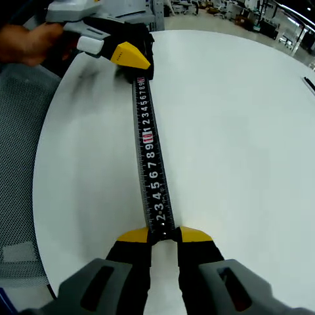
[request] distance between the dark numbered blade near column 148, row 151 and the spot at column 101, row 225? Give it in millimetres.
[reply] 96 millimeters
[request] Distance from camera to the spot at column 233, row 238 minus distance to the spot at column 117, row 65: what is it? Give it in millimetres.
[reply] -107 millimeters
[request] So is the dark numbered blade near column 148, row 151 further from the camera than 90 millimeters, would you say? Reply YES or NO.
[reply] YES
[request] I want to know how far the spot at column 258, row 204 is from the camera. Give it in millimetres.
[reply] 121 millimeters
